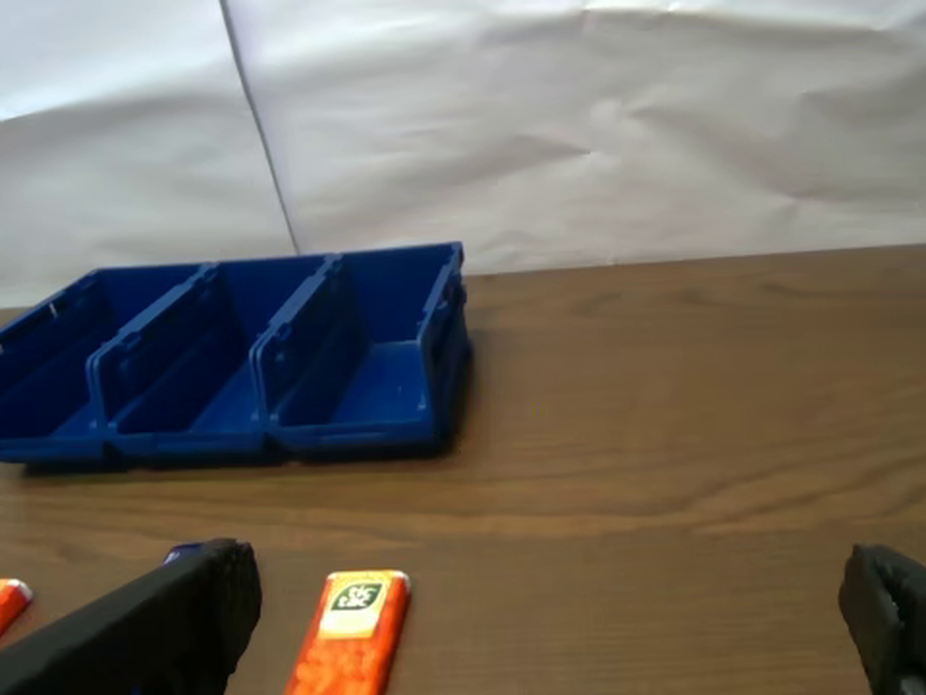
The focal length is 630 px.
**Is the tray at (215,367) sitting left or right of the fingertips? Tell me briefly.**
I'm going with left.

**After a 600 mm push forward along its pointing axis, is the end effector still shy of the tray at (215,367)? Write 1 for yes and 0 for no.**
0

